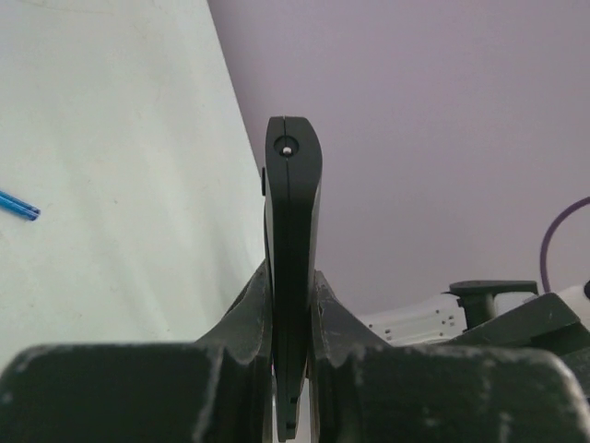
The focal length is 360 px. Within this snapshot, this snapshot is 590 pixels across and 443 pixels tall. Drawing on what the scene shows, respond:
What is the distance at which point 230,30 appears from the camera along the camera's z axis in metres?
0.704

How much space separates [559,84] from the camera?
1.986 ft

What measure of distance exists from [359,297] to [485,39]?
574mm

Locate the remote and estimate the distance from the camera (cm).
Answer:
(293, 231), 8.4 cm

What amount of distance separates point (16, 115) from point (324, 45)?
1.780 ft

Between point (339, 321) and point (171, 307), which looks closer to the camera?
point (339, 321)

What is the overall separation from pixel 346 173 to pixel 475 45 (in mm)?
321

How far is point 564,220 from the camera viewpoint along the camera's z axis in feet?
2.250

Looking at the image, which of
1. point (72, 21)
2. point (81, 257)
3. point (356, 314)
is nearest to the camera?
point (81, 257)

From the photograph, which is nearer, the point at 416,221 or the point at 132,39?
the point at 132,39

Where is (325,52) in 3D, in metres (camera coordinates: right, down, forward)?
(0.052, -0.326, 0.679)

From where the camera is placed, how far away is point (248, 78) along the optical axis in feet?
2.400

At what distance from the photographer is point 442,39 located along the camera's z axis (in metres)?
0.625

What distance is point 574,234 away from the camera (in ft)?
2.272

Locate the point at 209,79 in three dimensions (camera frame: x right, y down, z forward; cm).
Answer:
(-14.6, -23.8, 59.2)

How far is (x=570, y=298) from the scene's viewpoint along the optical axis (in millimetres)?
221

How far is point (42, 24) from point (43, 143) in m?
0.110

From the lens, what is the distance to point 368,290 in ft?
2.760
